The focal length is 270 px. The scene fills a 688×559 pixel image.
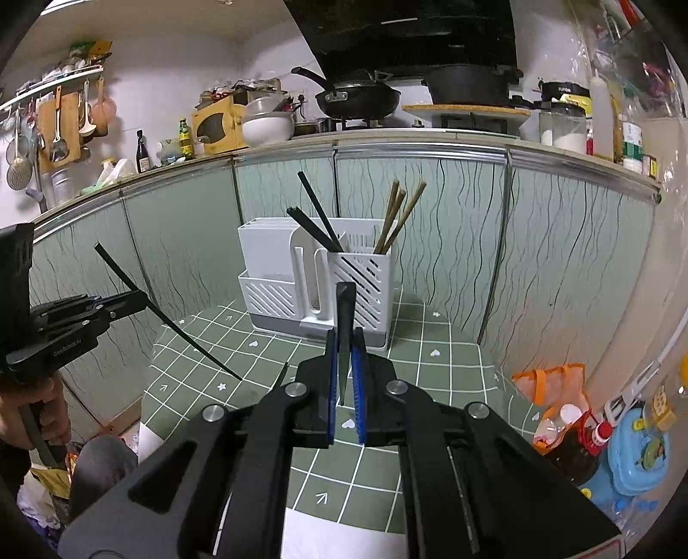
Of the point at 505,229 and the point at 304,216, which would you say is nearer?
the point at 304,216

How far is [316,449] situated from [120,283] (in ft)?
2.463

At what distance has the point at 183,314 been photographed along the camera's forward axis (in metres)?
0.830

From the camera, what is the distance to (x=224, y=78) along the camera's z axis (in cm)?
118.0

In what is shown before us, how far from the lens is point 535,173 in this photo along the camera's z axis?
0.421m

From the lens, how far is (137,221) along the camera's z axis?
2.028 feet

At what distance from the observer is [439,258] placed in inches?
25.55

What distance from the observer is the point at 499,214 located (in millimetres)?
517

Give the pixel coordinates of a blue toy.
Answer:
(641,456)

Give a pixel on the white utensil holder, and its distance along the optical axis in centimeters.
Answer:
[271,301], 41.0 centimeters

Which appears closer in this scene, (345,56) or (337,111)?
(337,111)

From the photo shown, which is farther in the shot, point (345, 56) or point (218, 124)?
point (218, 124)

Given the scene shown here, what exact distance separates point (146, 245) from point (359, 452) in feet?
2.658

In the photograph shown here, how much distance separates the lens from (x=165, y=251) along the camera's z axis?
0.732 metres

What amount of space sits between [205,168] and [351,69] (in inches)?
31.68

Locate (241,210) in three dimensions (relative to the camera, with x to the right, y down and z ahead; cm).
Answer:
(-39.4, -25.5, 96.6)

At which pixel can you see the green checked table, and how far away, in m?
(430, 370), 0.352 m

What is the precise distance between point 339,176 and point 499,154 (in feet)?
1.390

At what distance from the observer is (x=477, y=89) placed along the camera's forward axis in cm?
56.3

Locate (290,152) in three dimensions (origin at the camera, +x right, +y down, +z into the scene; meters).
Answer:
(-0.157, -0.374, 0.740)
